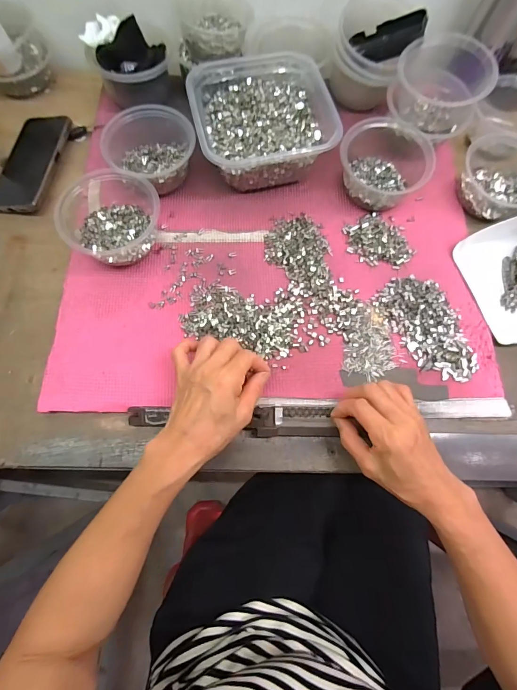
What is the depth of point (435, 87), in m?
0.43
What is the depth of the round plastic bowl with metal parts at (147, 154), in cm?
46.2
